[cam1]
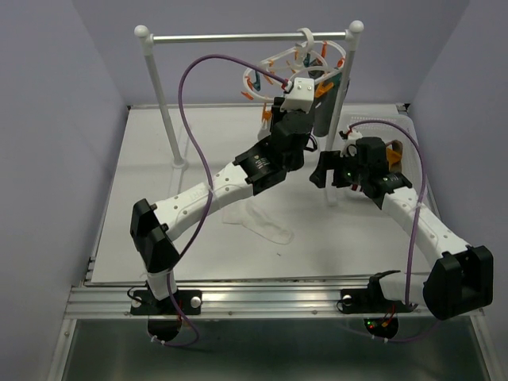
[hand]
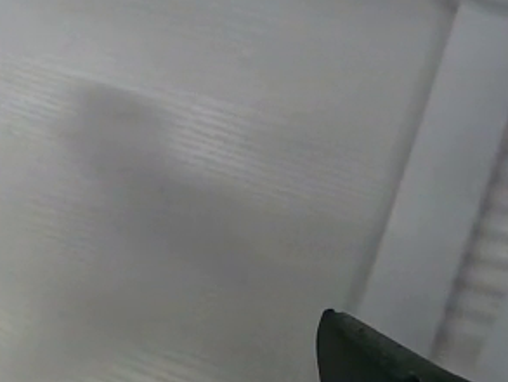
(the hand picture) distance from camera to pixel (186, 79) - 12.1 inches
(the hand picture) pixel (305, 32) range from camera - 11.8 inches
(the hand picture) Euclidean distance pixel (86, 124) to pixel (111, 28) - 1.8 inches
